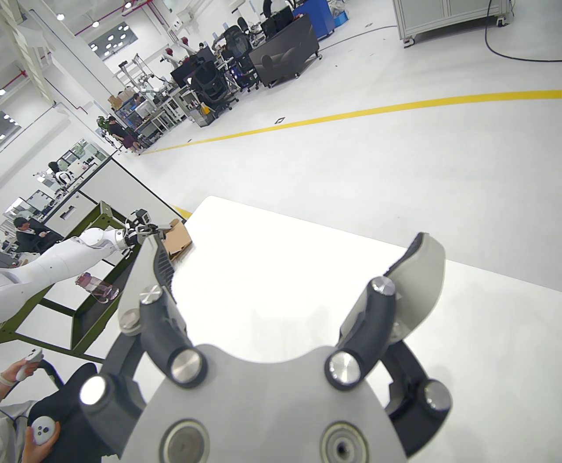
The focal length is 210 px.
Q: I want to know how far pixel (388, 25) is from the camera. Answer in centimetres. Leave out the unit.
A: 287.7
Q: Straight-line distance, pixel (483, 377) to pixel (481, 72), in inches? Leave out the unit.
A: 86.5
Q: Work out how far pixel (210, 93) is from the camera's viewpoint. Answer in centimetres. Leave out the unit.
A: 339.3
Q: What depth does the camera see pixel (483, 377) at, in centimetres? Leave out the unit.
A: 20.6
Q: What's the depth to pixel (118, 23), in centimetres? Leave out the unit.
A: 535.9
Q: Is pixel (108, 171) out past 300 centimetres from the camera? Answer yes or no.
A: no
